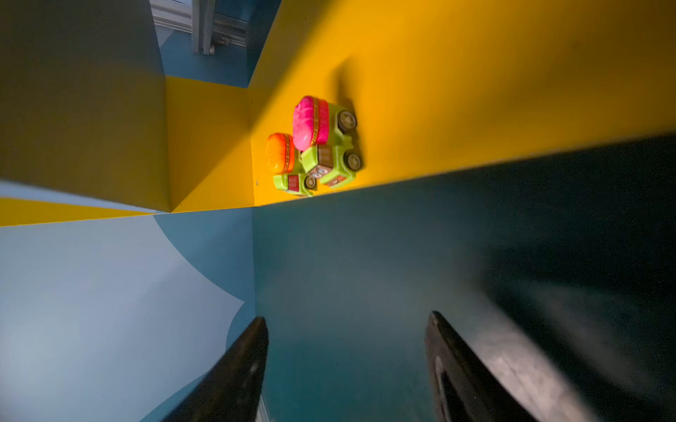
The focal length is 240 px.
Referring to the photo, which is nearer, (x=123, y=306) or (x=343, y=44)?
(x=343, y=44)

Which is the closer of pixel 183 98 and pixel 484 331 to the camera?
pixel 484 331

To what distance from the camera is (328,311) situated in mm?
209

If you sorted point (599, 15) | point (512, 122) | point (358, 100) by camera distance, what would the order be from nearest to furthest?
point (599, 15) < point (512, 122) < point (358, 100)

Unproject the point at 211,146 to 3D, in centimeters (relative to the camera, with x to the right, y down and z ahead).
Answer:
(-20.1, -7.6, 37.5)

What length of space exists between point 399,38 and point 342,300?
0.167m

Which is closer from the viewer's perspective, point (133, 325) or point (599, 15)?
point (599, 15)

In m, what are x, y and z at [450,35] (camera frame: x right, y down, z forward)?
(0.043, -0.059, 0.092)

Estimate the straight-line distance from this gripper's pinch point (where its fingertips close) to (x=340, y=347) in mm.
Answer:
117

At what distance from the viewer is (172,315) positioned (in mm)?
486

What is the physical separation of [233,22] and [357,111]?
49.6 cm

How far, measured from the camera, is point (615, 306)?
65 millimetres

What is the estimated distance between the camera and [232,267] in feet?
1.727

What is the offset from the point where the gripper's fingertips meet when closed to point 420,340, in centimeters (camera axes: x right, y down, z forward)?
(4.2, 1.8, 2.8)

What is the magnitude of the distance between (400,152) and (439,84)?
0.110 feet

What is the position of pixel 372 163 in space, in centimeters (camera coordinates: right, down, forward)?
(2.1, -2.0, 14.3)

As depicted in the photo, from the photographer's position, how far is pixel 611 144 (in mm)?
64

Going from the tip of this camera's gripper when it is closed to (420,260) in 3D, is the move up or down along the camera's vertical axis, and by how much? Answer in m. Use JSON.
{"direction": "up", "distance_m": 0.021}

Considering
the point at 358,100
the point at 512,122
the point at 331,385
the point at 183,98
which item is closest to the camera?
the point at 512,122

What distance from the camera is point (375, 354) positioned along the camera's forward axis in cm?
15.6

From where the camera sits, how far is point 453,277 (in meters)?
0.106

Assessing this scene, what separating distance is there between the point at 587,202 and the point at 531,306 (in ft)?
0.121

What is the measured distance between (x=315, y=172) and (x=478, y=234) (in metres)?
0.088

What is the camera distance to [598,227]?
0.221 feet

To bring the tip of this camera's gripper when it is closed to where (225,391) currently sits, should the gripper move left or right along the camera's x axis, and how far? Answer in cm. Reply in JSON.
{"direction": "left", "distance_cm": 3.1}

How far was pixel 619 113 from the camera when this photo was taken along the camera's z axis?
61mm

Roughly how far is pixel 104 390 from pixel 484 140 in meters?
0.704
